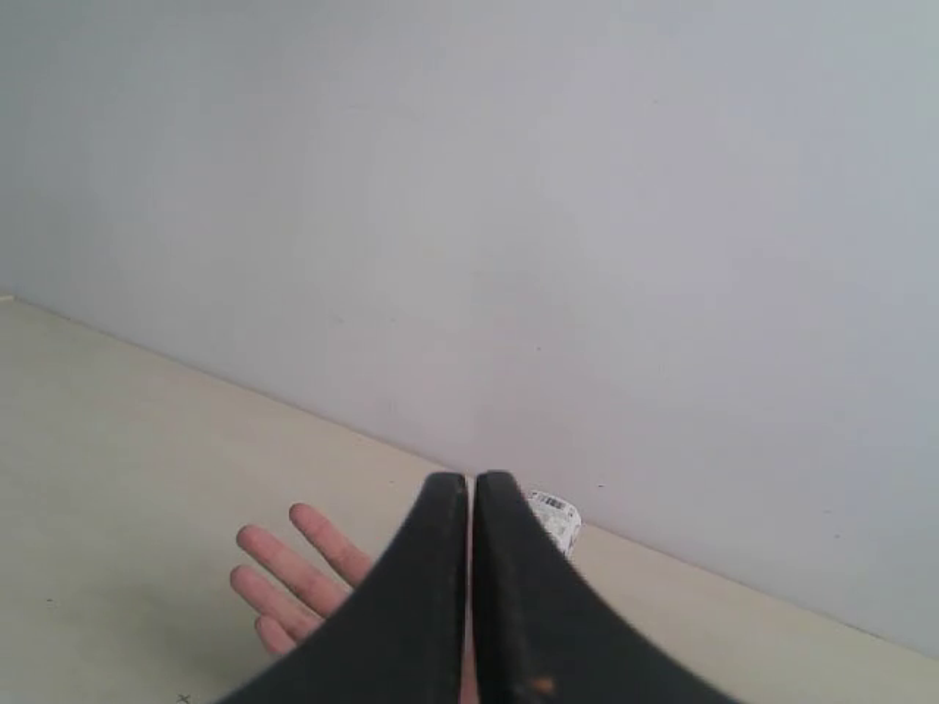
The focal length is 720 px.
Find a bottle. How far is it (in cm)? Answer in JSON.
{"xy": [558, 517], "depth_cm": 62.5}
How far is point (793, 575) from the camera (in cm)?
67.6
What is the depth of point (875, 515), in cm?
63.5
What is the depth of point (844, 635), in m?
0.651
